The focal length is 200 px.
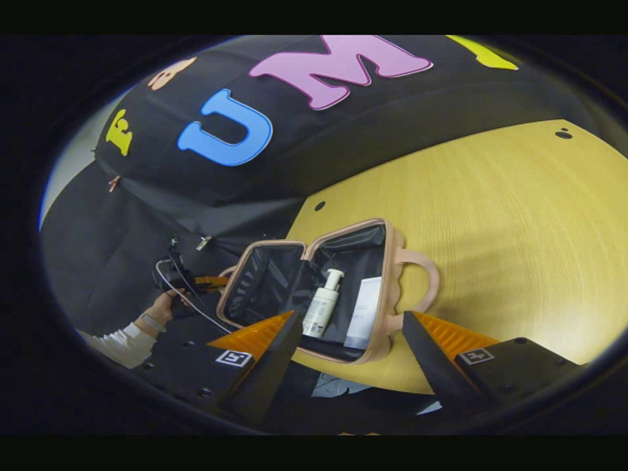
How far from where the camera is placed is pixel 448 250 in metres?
0.274

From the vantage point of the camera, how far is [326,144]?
1.884ft

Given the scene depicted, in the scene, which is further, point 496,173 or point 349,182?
point 349,182

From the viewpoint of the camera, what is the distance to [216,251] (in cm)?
78.8

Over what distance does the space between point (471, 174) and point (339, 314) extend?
0.451 meters

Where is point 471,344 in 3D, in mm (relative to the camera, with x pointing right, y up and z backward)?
(83, -67, -63)

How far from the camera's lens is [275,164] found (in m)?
0.661

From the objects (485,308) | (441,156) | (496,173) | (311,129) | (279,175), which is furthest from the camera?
(279,175)

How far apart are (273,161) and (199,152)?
11.44 inches

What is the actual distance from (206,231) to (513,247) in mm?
913

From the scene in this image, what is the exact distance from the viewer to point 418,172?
44.4 cm

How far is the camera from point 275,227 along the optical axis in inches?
33.75

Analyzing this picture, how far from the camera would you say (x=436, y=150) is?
17.06 inches

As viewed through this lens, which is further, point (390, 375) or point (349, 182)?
point (349, 182)

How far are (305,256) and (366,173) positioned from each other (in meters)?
0.397

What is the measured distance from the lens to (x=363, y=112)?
0.437 meters

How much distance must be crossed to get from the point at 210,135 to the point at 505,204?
2.687 ft

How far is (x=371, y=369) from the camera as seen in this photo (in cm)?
23.6

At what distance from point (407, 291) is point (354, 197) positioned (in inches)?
15.08

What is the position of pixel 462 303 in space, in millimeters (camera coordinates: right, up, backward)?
(210, -108, -206)

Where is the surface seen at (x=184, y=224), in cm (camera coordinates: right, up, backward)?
(-51.9, 6.2, -64.2)

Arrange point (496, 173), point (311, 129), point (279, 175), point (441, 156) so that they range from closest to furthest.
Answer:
1. point (496, 173)
2. point (441, 156)
3. point (311, 129)
4. point (279, 175)

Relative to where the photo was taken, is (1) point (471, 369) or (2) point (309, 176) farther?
(2) point (309, 176)
